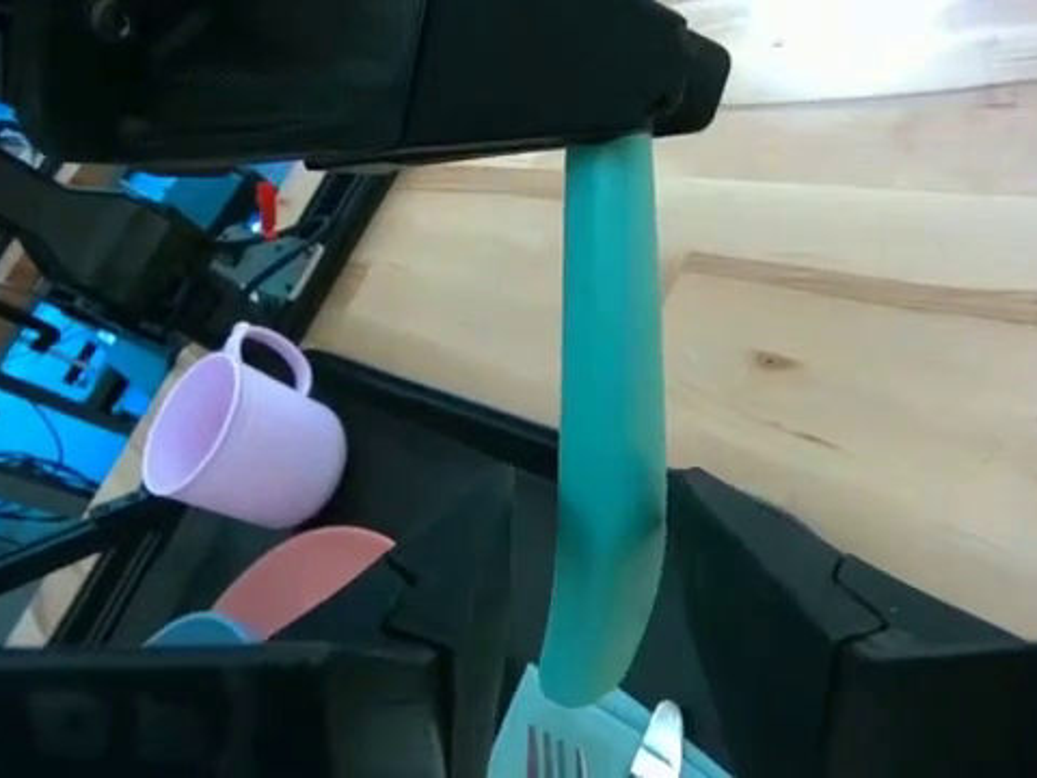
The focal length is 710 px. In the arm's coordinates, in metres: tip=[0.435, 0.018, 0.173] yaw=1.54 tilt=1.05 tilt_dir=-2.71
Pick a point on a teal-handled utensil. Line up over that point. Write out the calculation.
Teal-handled utensil: at (610, 552)
Spot straight below the gripper: (610, 506)
Gap right in the picture ≈ -0.001 m
Gap up in the picture ≈ -0.007 m
Picture right, in the arm's axes = (cos(yaw), sin(yaw)) = (cos(1.54), sin(1.54)) = (0.031, 1.000)
Picture up, in the arm's axes = (-sin(yaw), cos(yaw)) = (-1.000, 0.031)
Move = gap right · picture right + gap up · picture up = -0.001 · (0.031, 1.000) + (-0.007) · (-1.000, 0.031) = (0.007, -0.001) m
Target = tip + move = (0.435, 0.018) + (0.007, -0.001) = (0.442, 0.017) m
Length of the move = √(0.007² + (-0.001)²) = 0.007 m
Lined up already (within 0.02 m)? 0.007 < 0.02, so yes
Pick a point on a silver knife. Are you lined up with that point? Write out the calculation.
Silver knife: at (662, 735)
Spot straight below the gripper: (610, 506)
Gap right in the picture ≈ -0.087 m (measured parallel to the ground, though from here the point appears right of the landing spot)
Gap up in the picture ≈ -0.020 m
Picture right, in the arm's axes = (cos(yaw), sin(yaw)) = (cos(1.54), sin(1.54)) = (0.031, 1.000)
Picture up, in the arm's axes = (-sin(yaw), cos(yaw)) = (-1.000, 0.031)
Move = gap right · picture right + gap up · picture up = -0.087 · (0.031, 1.000) + (-0.020) · (-1.000, 0.031) = (0.017, -0.088) m
Target = tip + move = (0.435, 0.018) + (0.017, -0.088) = (0.452, -0.070) m
Length of the move = √(0.017² + (-0.088)²) = 0.090 m
Lined up (within 0.02 m)? 0.090 ≥ 0.02, so no
